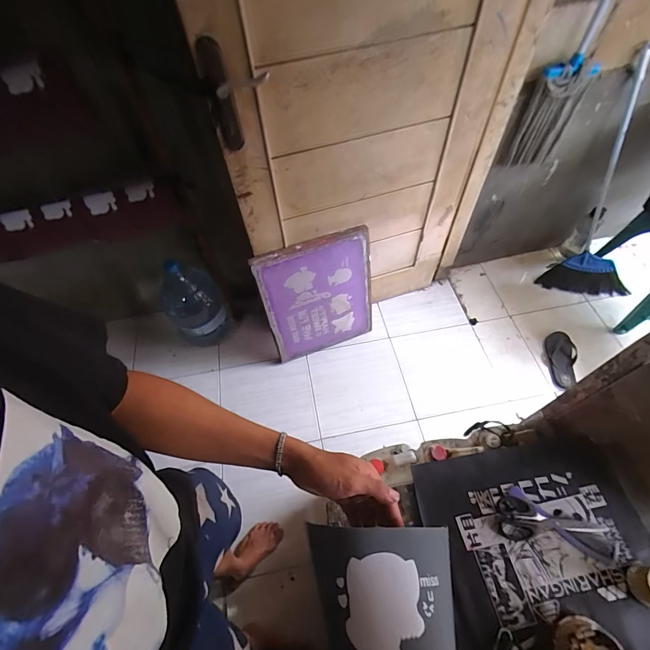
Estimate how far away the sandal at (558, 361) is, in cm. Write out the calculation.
Edges: (553, 332), (571, 387)
Physical size ≈ 26.4 cm
Size in pixels = √((571 - 553)² + (387 - 332)²) = 58 px
Focal length ≈ 350 px
Depth = focal length · physical size / size in pixels = 350 · 26.4 / 58 = 159.3 cm
